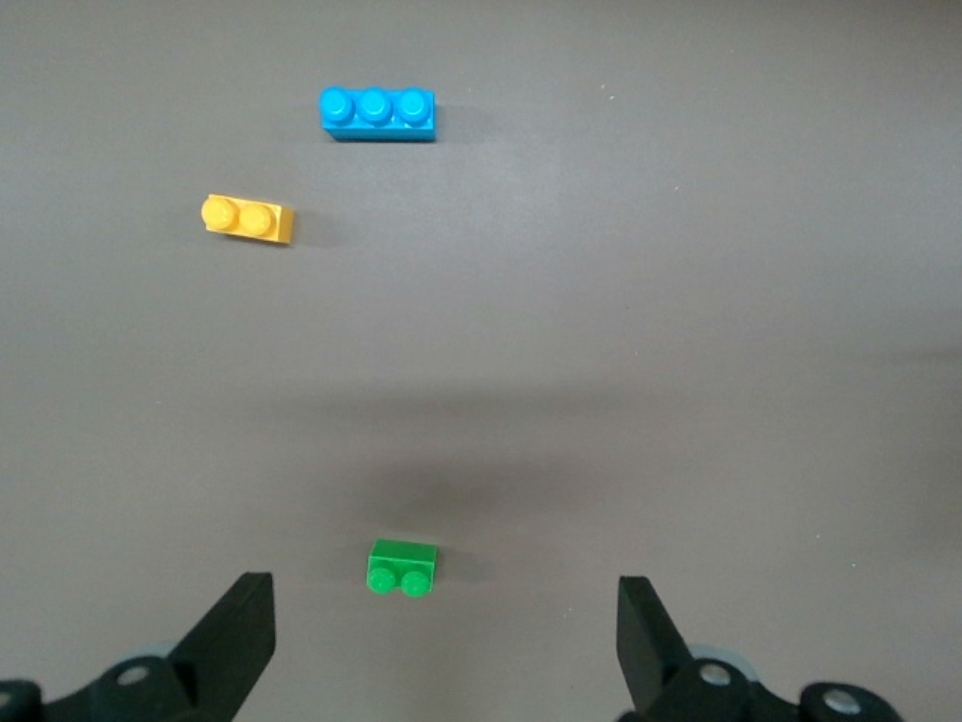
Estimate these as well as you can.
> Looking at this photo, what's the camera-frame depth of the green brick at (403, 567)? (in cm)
Approximately 56.0cm
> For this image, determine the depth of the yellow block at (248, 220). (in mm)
Approximately 486mm
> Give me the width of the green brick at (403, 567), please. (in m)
Approximately 0.045m
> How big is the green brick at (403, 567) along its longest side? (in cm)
Approximately 6.5cm
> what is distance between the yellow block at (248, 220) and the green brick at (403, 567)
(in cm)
Approximately 34.6cm
